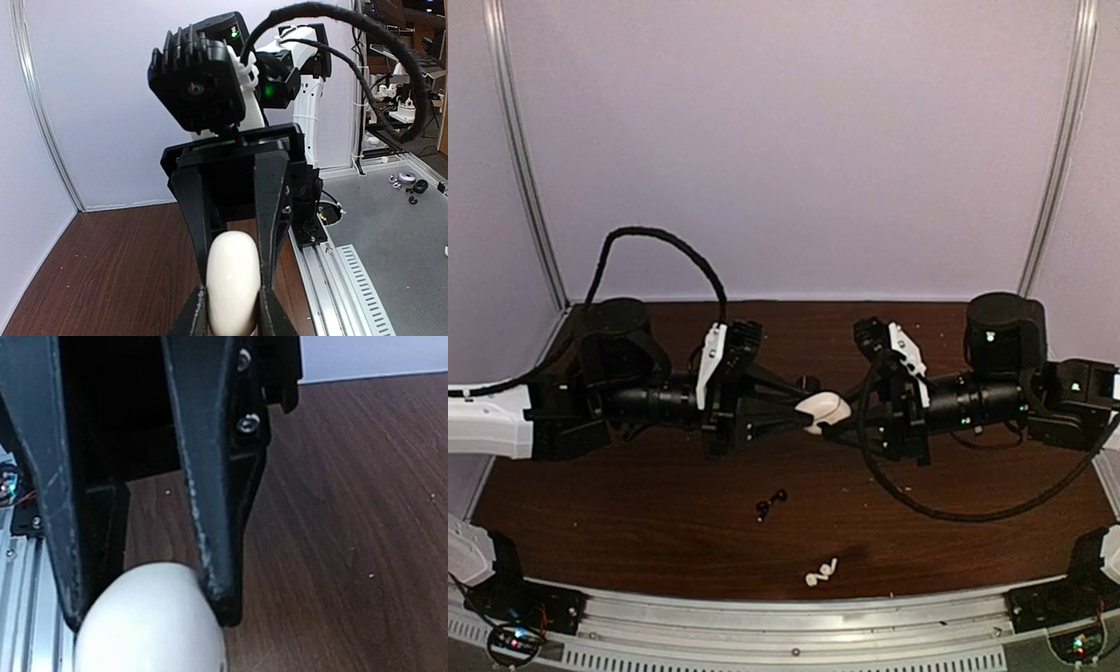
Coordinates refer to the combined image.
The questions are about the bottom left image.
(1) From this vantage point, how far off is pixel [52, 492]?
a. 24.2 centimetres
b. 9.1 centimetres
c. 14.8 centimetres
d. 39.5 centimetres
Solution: b. 9.1 centimetres
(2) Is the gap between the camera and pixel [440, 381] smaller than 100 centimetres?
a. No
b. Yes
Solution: b. Yes
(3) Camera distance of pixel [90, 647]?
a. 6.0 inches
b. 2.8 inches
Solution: b. 2.8 inches
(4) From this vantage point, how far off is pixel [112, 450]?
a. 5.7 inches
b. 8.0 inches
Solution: a. 5.7 inches
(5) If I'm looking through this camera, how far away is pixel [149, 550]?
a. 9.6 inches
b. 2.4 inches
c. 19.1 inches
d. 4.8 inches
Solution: c. 19.1 inches
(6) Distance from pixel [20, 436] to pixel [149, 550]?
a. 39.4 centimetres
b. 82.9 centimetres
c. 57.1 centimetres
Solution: a. 39.4 centimetres
